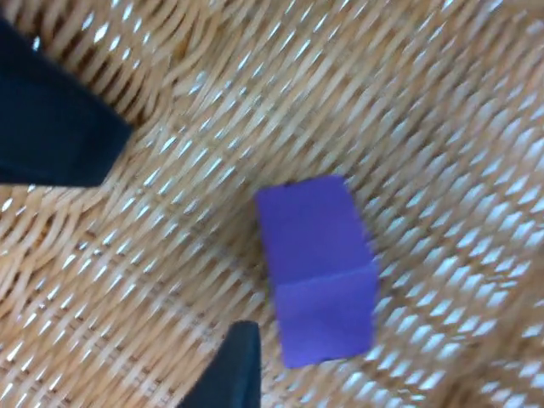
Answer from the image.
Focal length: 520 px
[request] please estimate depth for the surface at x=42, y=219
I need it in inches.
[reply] 6in
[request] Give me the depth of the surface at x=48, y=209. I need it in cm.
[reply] 16cm
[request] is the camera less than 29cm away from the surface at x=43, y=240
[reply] Yes
